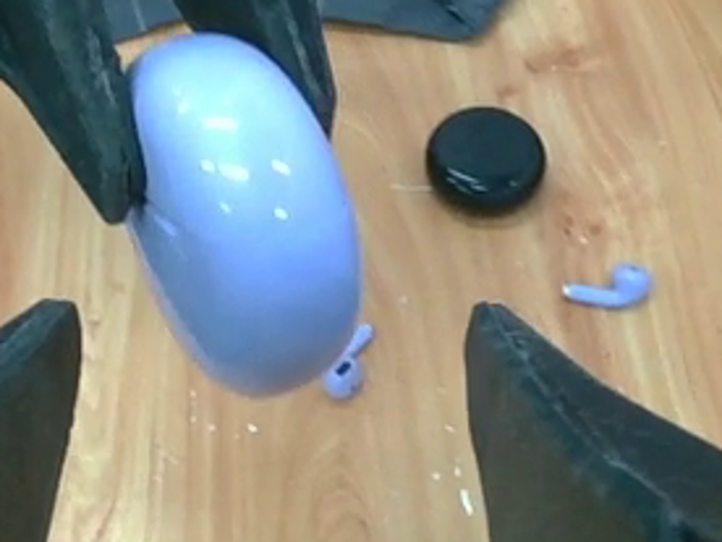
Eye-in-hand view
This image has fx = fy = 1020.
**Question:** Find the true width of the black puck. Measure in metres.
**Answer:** 0.047 m

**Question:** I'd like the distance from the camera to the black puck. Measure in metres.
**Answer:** 0.407 m

